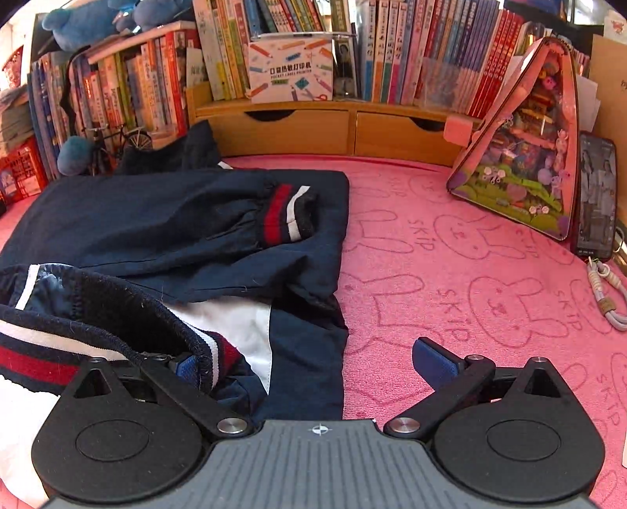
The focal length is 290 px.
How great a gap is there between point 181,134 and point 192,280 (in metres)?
0.31

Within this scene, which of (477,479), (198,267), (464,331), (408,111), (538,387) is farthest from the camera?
(408,111)

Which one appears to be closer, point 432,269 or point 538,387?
point 538,387

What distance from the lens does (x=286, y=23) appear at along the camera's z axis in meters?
0.33

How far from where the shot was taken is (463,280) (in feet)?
0.77

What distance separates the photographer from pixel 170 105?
1.267 ft

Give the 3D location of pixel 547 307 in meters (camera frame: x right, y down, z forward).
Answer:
(0.207, 0.035, 0.207)

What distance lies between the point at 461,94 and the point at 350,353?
422 mm

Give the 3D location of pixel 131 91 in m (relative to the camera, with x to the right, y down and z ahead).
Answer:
(-0.331, -0.313, 0.363)

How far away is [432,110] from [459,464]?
448 mm

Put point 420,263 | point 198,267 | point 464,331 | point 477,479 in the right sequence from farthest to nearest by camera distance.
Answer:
point 420,263, point 198,267, point 464,331, point 477,479

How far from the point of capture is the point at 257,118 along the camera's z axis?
379 millimetres

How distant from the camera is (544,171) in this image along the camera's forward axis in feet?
0.85

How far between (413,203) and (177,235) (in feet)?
0.84

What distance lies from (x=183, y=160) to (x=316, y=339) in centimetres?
29.7

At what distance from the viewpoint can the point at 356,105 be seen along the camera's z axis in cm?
36.2

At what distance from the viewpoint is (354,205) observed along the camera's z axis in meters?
0.32

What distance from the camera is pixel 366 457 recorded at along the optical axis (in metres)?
0.05

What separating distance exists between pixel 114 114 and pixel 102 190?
219mm

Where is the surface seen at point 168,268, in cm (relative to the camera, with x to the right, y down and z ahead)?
(-12.2, -0.1, 21.6)

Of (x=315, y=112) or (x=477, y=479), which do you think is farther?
(x=315, y=112)

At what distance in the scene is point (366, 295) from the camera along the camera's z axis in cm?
22.1

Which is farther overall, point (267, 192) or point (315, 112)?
point (315, 112)
